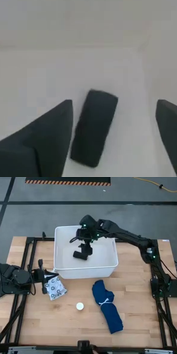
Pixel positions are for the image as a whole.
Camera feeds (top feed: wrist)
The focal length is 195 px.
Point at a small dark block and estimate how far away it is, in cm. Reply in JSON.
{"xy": [94, 126], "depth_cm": 26.6}
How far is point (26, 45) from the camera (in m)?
0.308
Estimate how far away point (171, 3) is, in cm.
21.6
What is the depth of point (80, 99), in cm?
30.0
